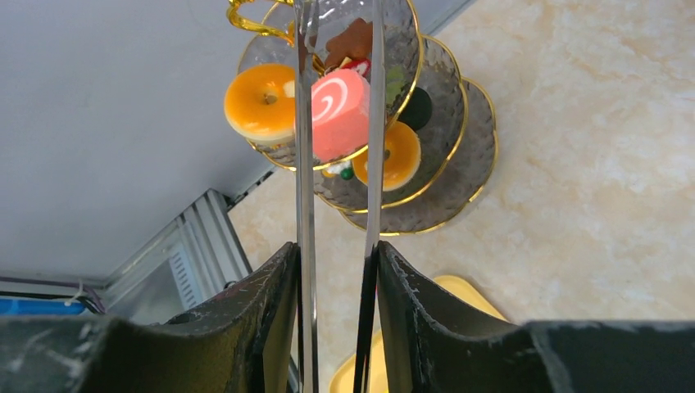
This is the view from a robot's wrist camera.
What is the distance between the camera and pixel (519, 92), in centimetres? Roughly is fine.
45 cm

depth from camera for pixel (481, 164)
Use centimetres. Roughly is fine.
41 cm

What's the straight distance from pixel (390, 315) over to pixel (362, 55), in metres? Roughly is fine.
0.20 m

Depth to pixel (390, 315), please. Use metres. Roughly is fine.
0.10 m

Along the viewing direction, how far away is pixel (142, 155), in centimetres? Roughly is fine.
50 cm

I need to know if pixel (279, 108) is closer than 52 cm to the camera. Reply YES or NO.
YES

